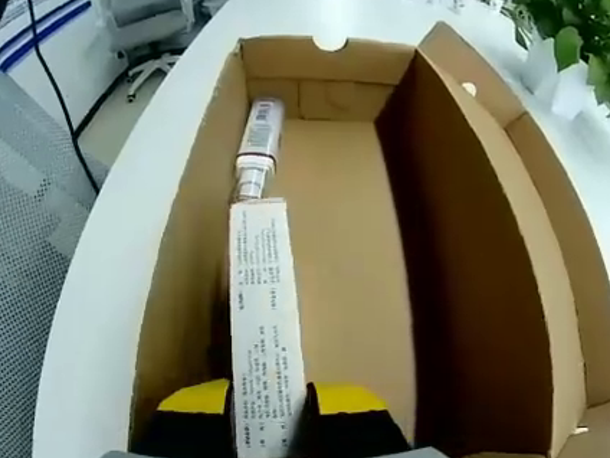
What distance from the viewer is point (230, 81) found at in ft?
0.64

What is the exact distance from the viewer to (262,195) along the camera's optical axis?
205mm

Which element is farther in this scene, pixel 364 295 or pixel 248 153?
pixel 248 153

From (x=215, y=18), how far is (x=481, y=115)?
55.7cm

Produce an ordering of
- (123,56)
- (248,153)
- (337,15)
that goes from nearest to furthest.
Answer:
1. (248,153)
2. (337,15)
3. (123,56)

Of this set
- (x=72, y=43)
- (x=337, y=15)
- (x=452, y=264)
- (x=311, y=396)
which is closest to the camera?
(x=311, y=396)

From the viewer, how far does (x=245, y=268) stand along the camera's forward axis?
0.411 feet

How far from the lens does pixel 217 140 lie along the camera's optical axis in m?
0.17

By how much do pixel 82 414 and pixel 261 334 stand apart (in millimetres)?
150

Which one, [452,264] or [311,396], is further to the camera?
[452,264]

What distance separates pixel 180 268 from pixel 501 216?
153mm

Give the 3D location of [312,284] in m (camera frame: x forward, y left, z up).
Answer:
(0.190, -0.005, -0.035)

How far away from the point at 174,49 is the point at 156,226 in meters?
2.21

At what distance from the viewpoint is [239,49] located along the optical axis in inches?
8.28

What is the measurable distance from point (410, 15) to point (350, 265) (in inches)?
27.97

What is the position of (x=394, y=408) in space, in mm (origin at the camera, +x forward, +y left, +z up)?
(148, -55, -102)

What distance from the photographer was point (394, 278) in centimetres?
19.5

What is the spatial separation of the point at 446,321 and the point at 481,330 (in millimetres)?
34

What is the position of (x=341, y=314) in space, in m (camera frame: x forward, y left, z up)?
(0.179, -0.023, -0.052)

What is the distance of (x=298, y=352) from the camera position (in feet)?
0.35

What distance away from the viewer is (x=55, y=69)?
1.08 m

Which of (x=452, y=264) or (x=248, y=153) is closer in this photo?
(x=452, y=264)

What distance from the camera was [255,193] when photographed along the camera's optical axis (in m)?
0.20
